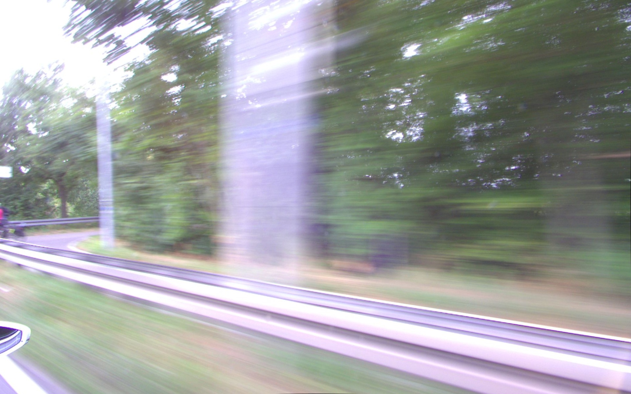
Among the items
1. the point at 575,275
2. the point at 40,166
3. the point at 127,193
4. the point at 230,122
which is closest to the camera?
the point at 575,275

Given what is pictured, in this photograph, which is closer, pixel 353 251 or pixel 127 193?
pixel 353 251

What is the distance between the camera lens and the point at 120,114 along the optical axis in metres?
8.10

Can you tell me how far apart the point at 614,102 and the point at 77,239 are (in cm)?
1852

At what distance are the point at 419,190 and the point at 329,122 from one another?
294cm

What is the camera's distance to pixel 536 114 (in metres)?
7.69

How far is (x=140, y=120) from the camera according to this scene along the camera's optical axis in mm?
8019

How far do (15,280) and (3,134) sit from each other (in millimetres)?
17622

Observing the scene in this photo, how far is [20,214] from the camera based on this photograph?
61.8 feet

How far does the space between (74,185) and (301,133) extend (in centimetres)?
2068

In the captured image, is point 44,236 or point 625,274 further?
point 44,236

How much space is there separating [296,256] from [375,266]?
2141 cm

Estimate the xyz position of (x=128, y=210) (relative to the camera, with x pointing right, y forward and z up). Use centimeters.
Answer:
(-693, 1190, -28)

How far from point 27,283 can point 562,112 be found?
987 cm

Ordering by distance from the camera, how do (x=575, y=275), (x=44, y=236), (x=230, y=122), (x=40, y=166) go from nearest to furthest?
(x=575, y=275)
(x=230, y=122)
(x=44, y=236)
(x=40, y=166)

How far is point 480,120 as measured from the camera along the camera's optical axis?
8.44 meters

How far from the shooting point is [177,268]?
24.3 ft

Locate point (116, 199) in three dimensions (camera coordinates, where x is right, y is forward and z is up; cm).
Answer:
(-794, 1284, 15)

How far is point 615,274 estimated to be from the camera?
3982 mm

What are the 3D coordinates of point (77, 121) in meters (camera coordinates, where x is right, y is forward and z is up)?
(-9.44, 12.78, 3.11)

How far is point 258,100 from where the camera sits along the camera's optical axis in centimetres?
276

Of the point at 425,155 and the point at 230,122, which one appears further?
the point at 425,155

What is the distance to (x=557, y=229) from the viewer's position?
711cm
